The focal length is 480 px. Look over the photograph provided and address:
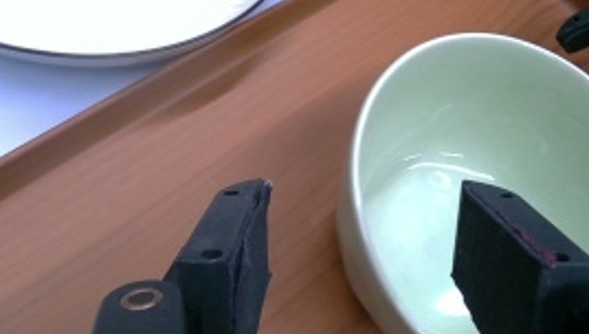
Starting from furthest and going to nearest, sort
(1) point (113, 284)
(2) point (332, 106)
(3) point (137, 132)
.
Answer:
1. (2) point (332, 106)
2. (3) point (137, 132)
3. (1) point (113, 284)

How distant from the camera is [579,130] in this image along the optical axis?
0.182 m

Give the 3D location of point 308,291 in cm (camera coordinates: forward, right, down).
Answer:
(18.3, 0.6, 4.8)

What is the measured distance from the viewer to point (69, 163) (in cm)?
17.9

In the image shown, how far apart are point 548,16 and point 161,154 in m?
0.237

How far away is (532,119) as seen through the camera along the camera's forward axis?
19.0cm

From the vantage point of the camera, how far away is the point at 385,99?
0.163 meters

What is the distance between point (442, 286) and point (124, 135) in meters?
0.142

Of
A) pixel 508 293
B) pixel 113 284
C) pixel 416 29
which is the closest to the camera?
pixel 508 293

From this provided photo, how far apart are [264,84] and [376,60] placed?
60mm

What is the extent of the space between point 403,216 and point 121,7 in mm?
147

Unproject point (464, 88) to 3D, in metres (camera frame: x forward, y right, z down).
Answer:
(0.185, 0.066, -0.030)

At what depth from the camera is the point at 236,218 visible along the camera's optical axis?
0.087 m

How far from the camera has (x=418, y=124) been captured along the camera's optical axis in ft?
0.635

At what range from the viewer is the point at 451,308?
19.1 centimetres

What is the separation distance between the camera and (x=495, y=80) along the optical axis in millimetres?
182

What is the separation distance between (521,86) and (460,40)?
37 mm

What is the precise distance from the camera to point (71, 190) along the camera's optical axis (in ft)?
0.575

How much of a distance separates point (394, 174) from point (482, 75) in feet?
0.173

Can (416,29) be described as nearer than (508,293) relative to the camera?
No

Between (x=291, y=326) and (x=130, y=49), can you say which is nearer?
(x=291, y=326)

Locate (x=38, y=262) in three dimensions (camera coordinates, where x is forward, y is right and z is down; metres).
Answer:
(0.163, -0.086, 0.033)

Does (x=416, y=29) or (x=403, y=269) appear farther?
(x=416, y=29)
